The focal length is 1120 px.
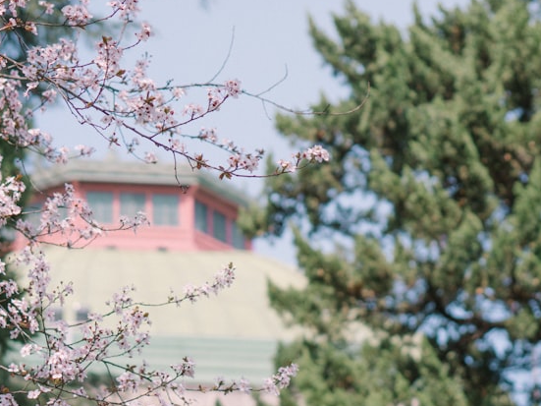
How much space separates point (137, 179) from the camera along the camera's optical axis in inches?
1267

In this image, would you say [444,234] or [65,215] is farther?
[444,234]

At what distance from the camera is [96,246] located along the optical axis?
3247 cm

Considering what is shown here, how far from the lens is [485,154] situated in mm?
12836

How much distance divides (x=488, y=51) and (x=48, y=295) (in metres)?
10.2

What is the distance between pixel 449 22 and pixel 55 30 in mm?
5700

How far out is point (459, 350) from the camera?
12616 mm

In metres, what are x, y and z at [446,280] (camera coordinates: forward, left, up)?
(12.05, -1.87, -0.83)

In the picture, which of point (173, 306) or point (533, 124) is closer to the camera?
point (533, 124)

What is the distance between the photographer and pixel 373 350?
12374mm

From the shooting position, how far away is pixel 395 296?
41.5ft

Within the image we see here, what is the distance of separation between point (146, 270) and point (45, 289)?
2480 centimetres

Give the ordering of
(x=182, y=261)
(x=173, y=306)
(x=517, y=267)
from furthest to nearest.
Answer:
(x=182, y=261) → (x=173, y=306) → (x=517, y=267)

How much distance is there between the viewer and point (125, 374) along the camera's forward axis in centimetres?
398

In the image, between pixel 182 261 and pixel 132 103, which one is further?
pixel 182 261

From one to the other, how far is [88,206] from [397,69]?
9.78 meters

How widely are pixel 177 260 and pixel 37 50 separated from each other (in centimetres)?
2675

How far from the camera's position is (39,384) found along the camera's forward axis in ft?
12.5

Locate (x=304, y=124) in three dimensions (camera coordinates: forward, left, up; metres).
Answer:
(13.83, -0.42, 0.96)

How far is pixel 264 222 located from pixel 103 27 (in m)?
3.68

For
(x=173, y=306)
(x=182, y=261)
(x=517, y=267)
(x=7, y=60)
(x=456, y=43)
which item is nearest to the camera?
(x=7, y=60)

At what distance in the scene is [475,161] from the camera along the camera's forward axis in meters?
12.3

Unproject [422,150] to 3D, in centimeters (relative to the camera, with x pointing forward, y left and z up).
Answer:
(1264, -170, 58)
